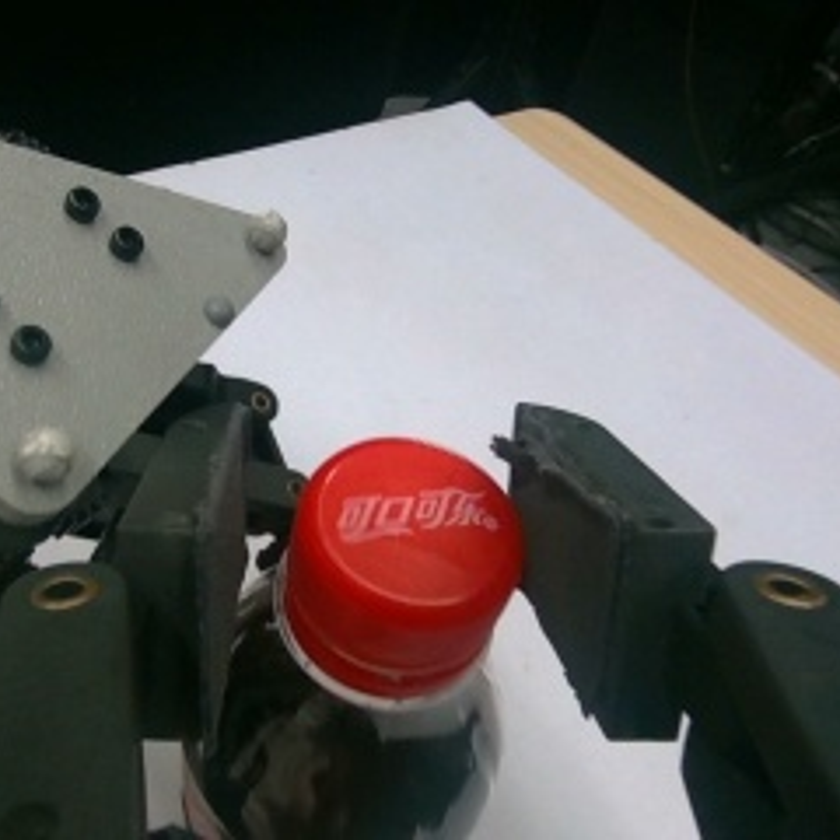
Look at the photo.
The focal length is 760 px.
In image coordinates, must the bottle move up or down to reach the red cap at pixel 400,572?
Up
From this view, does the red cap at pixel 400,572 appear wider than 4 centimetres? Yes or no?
No
